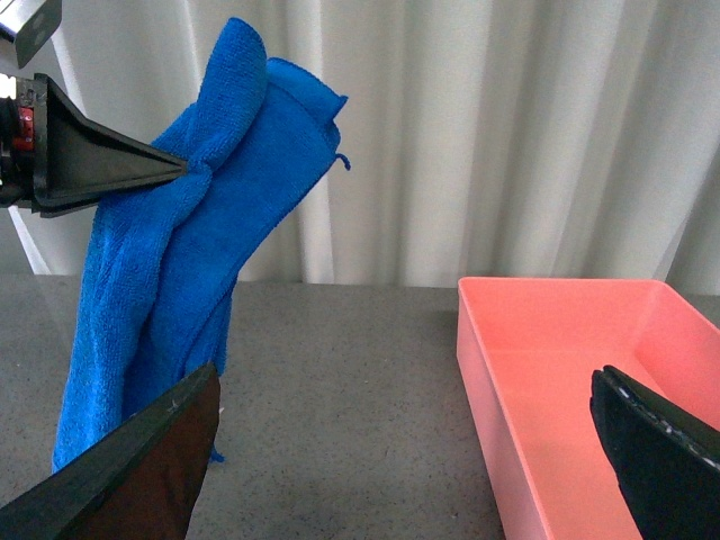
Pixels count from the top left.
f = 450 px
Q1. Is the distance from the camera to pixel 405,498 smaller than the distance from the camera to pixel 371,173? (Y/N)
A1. Y

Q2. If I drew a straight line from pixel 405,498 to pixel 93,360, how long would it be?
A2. approx. 0.277 meters

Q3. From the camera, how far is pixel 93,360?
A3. approx. 0.236 meters

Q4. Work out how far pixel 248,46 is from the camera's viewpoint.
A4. approx. 0.233 meters

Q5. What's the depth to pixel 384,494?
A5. approx. 0.389 meters

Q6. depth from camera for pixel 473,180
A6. approx. 0.621 meters

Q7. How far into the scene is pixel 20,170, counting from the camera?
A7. approx. 0.216 meters

